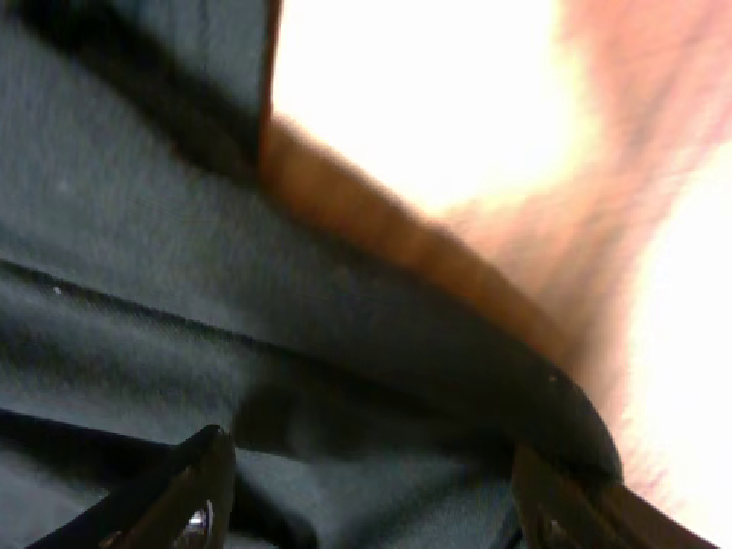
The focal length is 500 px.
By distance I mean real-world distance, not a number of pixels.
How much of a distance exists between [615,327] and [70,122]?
0.328 feet

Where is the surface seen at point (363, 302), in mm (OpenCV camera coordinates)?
(0, 5, 89)

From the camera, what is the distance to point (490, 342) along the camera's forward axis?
8.6cm

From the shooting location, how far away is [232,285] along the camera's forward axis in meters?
0.092

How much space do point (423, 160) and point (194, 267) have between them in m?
0.046

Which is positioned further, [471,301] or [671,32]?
[471,301]

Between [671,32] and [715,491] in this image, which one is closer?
[671,32]

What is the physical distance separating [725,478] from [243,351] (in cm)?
9.3

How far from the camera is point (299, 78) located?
0.082 m

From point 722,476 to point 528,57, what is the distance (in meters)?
0.080

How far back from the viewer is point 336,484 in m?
0.104

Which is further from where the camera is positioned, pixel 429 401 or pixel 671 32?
pixel 429 401

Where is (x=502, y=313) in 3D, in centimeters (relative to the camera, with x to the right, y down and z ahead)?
(2.4, 0.7, 8.8)

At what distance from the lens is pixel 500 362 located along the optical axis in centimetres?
8.6

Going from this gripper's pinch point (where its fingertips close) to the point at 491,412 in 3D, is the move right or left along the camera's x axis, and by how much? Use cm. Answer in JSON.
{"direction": "right", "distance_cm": 2.2}

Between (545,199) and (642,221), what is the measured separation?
0.049 ft

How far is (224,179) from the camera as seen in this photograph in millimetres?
88

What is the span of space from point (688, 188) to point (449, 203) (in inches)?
1.40

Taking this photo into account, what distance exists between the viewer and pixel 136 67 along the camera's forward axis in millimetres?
85

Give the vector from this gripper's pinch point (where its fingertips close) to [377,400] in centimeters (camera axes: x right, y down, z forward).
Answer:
(0.1, -0.9, 0.3)

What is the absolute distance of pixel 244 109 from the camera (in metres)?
0.087

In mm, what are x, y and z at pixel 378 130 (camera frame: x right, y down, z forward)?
(2, -24, 82)

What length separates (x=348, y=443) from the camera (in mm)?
100

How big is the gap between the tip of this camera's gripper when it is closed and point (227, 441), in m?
0.028
